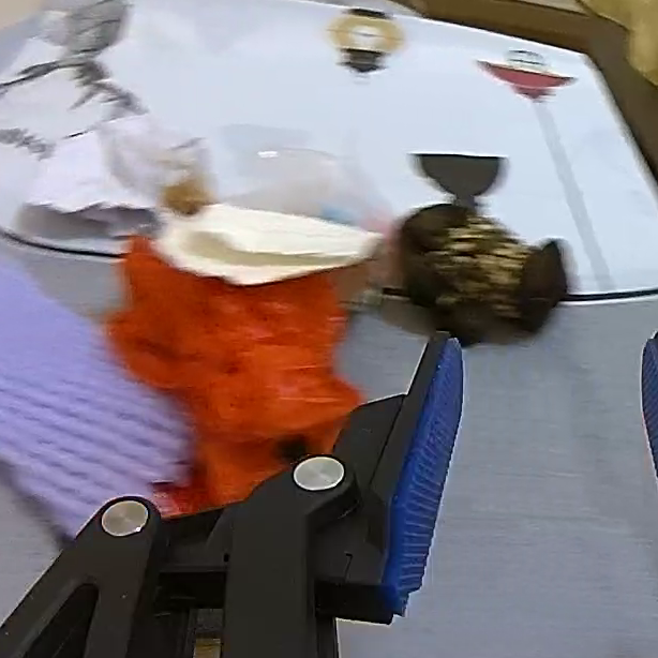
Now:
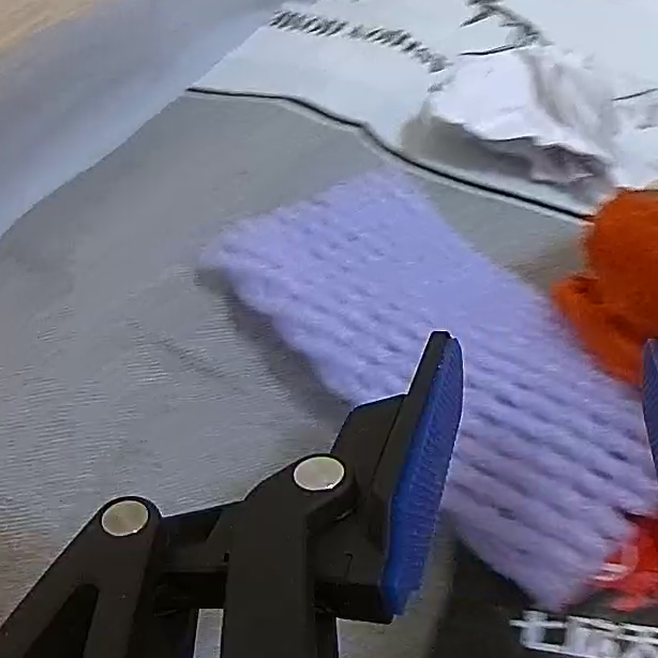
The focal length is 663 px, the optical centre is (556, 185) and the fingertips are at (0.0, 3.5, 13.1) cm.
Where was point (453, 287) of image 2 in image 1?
[39, 336]
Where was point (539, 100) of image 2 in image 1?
[111, 168]
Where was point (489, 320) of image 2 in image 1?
[60, 357]
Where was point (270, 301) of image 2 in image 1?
out of view
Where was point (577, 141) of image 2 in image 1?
[136, 198]
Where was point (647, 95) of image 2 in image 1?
[194, 145]
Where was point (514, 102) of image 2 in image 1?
[90, 175]
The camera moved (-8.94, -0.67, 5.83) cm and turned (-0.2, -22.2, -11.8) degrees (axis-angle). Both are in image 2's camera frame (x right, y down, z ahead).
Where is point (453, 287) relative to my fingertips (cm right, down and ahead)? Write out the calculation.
Same point in image 1: (39, 336)
Lens distortion: too large to triangulate
Depth ≈ 19.5 cm
Right of the camera = (x - centre x) * depth / focal length = (453 - 556) * 19.5 / 663 = -3.0 cm
Down from the camera = (y - centre y) * depth / focal length = (287 - 185) * 19.5 / 663 = 3.0 cm
Offset = (right, down, depth) - fingertips = (-3.0, 3.0, 19.5) - (0.0, 3.5, 13.1) = (-3.0, -0.5, 6.4) cm
Between the fingers? no
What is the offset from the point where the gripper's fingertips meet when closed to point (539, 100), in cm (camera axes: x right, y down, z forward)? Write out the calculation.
Same point in image 1: (111, 168)
Lens distortion: too large to triangulate
Depth ≈ 28.6 cm
Right of the camera = (x - centre x) * depth / focal length = (539 - 556) * 28.6 / 663 = -0.7 cm
Down from the camera = (y - centre y) * depth / focal length = (100 - 185) * 28.6 / 663 = -3.7 cm
Offset = (right, down, depth) - fingertips = (-0.7, -3.7, 28.6) - (0.0, 3.5, 13.1) = (-0.7, -7.2, 15.5) cm
Between the fingers? no
